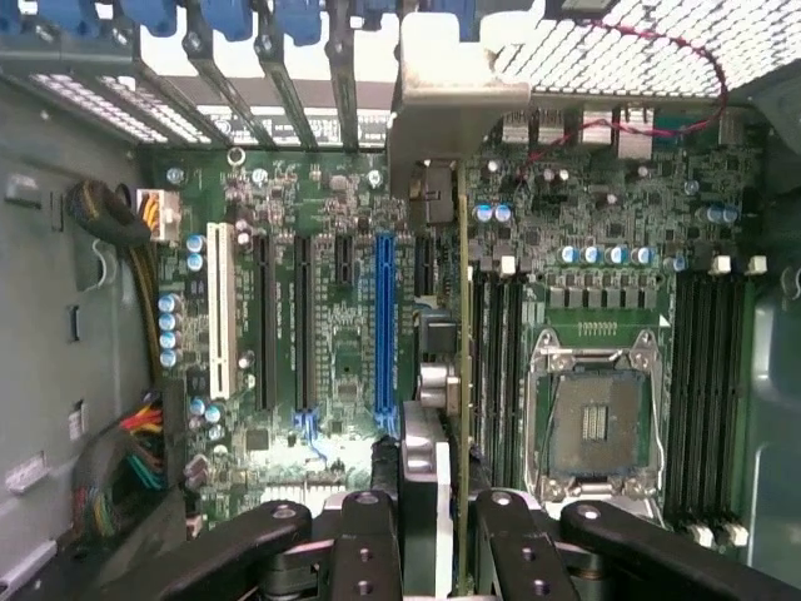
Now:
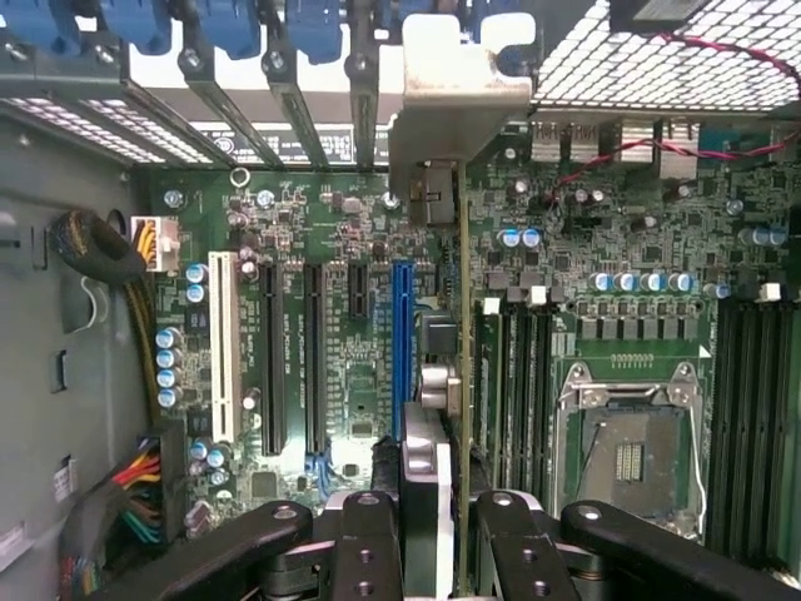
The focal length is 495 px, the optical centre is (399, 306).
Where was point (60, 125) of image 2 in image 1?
[77, 102]
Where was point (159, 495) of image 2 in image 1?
[161, 445]
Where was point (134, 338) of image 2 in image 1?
[138, 302]
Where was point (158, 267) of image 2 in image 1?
[161, 236]
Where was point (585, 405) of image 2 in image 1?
[553, 369]
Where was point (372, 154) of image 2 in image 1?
[356, 135]
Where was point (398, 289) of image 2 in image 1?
[380, 260]
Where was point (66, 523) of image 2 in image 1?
[79, 460]
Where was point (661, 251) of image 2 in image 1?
[624, 227]
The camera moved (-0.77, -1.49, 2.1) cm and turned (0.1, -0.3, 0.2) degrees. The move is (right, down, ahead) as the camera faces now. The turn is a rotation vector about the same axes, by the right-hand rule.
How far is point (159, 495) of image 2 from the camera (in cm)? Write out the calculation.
In image 1: (161, 445)
Lens distortion: small
Without the rotation = (161, 445) rotated by (-0.1, 0.3, -0.2) degrees = (165, 446)
Parallax in y = 446 - 495 = -49 px
Pixels from centre = 446 - 306 = 140 px
Depth = (focal length * move down - pixels from centre * move ahead) / parallax = (495 * (-1.49) - 140 * 2.1) / (-49) = (-737.55 - 294) / (-49) = -1031.55 / (-49) = 21.1 cm
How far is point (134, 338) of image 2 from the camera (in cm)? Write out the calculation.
In image 1: (138, 302)
Lens distortion: small
Without the rotation = (138, 302) rotated by (-0.1, 0.3, -0.2) degrees = (141, 304)
Parallax in y = 304 - 338 = -34 px
Pixels from centre = 304 - 306 = -2 px
Depth = (focal length * move down - pixels from centre * move ahead) / parallax = (495 * (-1.49) - (-2) * 2.1) / (-34) = (-737.55 - (-4.2)) / (-34) = -733.35 / (-34) = 21.6 cm
